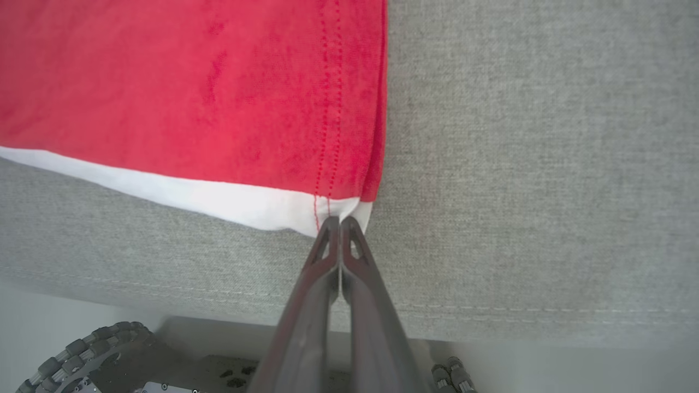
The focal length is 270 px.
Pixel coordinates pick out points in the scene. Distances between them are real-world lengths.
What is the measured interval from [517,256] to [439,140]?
0.053 m

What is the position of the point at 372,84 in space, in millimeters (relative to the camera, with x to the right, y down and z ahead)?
(8, -37, 90)

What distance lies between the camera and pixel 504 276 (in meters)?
0.102

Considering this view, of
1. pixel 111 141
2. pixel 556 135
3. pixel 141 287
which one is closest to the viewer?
pixel 556 135

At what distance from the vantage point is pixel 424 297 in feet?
0.360

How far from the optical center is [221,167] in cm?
10.4

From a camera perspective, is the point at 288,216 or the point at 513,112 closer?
the point at 513,112

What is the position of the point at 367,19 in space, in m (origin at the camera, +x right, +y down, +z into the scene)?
(0.006, -0.058, 0.087)

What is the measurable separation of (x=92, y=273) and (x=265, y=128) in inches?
5.16

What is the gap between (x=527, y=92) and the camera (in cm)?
8.5

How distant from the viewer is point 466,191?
0.093m

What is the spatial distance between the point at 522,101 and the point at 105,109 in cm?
15.8

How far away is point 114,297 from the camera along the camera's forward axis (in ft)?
0.473

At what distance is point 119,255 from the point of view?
128 mm

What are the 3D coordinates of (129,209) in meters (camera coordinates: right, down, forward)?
(-0.100, 0.006, 0.120)

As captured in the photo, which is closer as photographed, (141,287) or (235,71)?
(235,71)

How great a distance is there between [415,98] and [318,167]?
0.137ft

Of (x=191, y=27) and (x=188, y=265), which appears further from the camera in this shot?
(x=188, y=265)

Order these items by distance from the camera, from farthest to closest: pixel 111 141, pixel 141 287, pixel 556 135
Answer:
pixel 141 287
pixel 111 141
pixel 556 135

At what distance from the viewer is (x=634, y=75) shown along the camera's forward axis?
0.078 m

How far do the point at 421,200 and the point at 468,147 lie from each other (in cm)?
2.4

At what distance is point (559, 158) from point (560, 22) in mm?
43

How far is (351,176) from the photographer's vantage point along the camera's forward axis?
0.097 m
